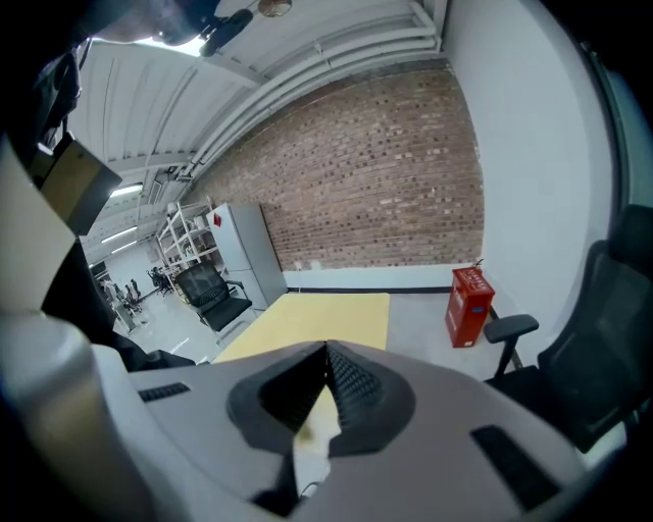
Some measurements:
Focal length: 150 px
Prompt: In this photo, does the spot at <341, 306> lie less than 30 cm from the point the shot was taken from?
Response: nope

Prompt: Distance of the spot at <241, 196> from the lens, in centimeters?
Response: 201.5 cm

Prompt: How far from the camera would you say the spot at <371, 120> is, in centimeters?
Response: 113.0 cm

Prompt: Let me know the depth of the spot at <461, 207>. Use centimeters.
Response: 116.3 cm

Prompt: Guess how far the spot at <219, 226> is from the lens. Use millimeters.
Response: 1610 mm

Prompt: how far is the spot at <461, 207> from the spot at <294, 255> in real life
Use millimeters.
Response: 2022 mm

